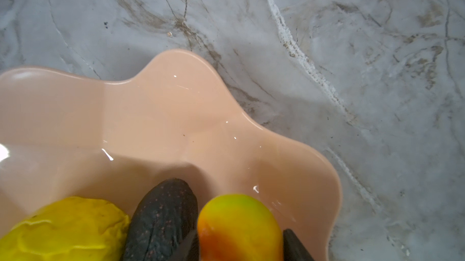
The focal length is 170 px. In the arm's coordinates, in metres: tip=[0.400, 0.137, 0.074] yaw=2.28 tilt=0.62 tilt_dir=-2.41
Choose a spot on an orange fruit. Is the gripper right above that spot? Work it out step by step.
Orange fruit: at (236, 214)
Spot straight below the gripper: (239, 238)
Gap right in the image ~ -0.001 m
Gap up in the image ~ 0.016 m
Image right, in the arm's axes = (cos(yaw), sin(yaw)) = (cos(2.28), sin(2.28)) = (-0.651, 0.759)
Image up, in the arm's axes = (-sin(yaw), cos(yaw)) = (-0.759, -0.651)
Move = gap right * image right + gap up * image up = -0.001 * (-0.651, 0.759) + 0.016 * (-0.759, -0.651) = (-0.011, -0.011) m
New position = tip + move = (0.400, 0.137) + (-0.011, -0.011) = (0.389, 0.126) m
Distance to move = sqrt((-0.011)**2 + (-0.011)**2) = 0.016 m
Lined up (within 0.02 m)? 0.016 < 0.02, so yes
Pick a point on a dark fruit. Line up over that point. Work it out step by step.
Dark fruit: at (163, 222)
Spot straight below the gripper: (239, 238)
Gap right in the image ~ -0.047 m
Gap up in the image ~ 0.006 m
Image right, in the arm's axes = (cos(yaw), sin(yaw)) = (cos(2.28), sin(2.28)) = (-0.651, 0.759)
Image up, in the arm's axes = (-sin(yaw), cos(yaw)) = (-0.759, -0.651)
Move = gap right * image right + gap up * image up = -0.047 * (-0.651, 0.759) + 0.006 * (-0.759, -0.651) = (0.026, -0.040) m
New position = tip + move = (0.400, 0.137) + (0.026, -0.040) = (0.426, 0.097) m
Distance to move = sqrt(0.026**2 + (-0.040)**2) = 0.048 m
Lined up to begin with (within 0.02 m)? 0.048 >= 0.02, so no
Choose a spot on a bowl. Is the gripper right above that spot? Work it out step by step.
Bowl: at (172, 109)
Spot straight below the gripper: (239, 238)
Gap right in the image ~ -0.045 m
Gap up in the image ~ 0.073 m
Image right, in the arm's axes = (cos(yaw), sin(yaw)) = (cos(2.28), sin(2.28)) = (-0.651, 0.759)
Image up, in the arm's axes = (-sin(yaw), cos(yaw)) = (-0.759, -0.651)
Move = gap right * image right + gap up * image up = -0.045 * (-0.651, 0.759) + 0.073 * (-0.759, -0.651) = (-0.026, -0.082) m
New position = tip + move = (0.400, 0.137) + (-0.026, -0.082) = (0.374, 0.055) m
Distance to move = sqrt((-0.026)**2 + (-0.082)**2) = 0.086 m
Lined up (within 0.02 m)? 0.086 >= 0.02, so no
